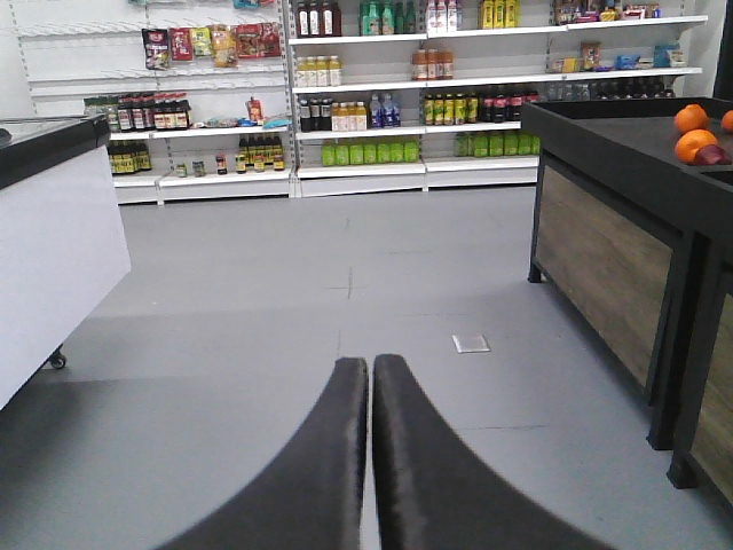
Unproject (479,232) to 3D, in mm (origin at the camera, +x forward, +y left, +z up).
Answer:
(3085, -631, 130)

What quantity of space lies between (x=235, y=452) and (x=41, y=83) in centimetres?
355.5

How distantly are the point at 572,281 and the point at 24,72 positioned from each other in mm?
3863

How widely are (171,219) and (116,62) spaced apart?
49.47 inches

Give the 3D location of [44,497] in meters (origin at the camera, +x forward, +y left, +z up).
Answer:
(1.400, 0.784, -0.595)

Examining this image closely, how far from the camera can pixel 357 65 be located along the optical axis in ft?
13.05

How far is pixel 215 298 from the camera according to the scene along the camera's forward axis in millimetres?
2450

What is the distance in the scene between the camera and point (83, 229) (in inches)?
62.71

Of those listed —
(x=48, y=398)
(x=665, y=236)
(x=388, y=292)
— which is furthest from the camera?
(x=388, y=292)

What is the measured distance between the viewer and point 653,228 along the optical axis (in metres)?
1.38

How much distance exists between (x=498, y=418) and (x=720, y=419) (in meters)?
0.58

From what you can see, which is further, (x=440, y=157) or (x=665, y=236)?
(x=440, y=157)

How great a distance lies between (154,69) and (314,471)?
169.41 inches

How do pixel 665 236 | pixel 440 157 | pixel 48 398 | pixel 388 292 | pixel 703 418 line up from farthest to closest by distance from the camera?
1. pixel 440 157
2. pixel 388 292
3. pixel 48 398
4. pixel 665 236
5. pixel 703 418

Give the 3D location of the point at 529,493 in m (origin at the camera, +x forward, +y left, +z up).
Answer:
(1.337, -0.390, -0.559)

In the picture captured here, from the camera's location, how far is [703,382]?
1.20m

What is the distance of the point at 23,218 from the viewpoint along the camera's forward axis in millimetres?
1312

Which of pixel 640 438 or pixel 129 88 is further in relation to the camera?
pixel 129 88

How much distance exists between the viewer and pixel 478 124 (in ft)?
12.72

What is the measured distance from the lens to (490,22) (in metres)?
3.72

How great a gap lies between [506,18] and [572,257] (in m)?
2.36

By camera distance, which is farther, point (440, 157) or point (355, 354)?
point (440, 157)

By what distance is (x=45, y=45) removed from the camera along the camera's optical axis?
388.1 centimetres
